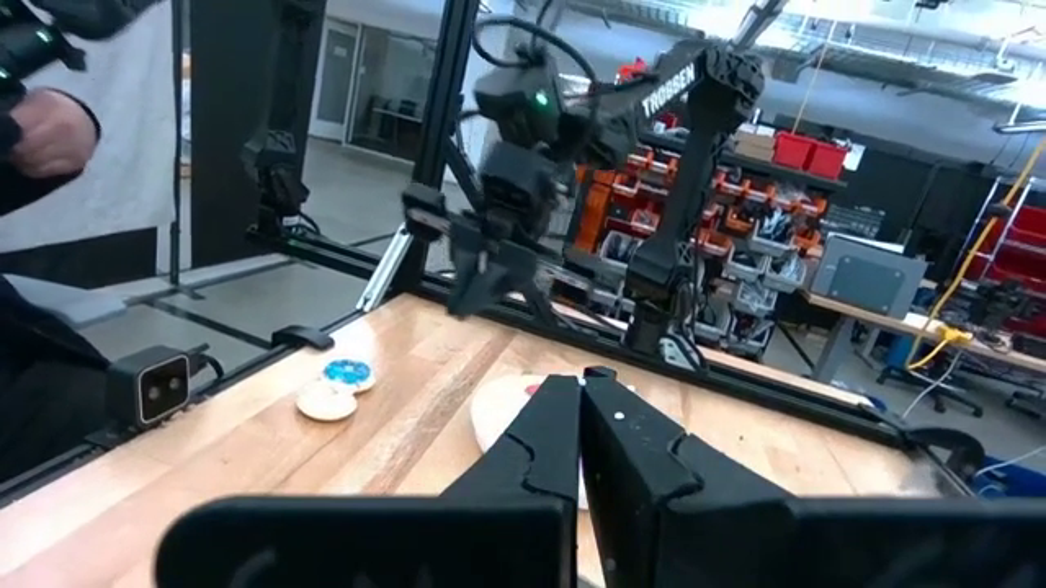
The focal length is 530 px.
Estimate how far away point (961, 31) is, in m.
3.81
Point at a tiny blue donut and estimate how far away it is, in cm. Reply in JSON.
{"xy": [347, 373], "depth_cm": 49.8}
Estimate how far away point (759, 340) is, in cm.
220.2
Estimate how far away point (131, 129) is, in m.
2.07
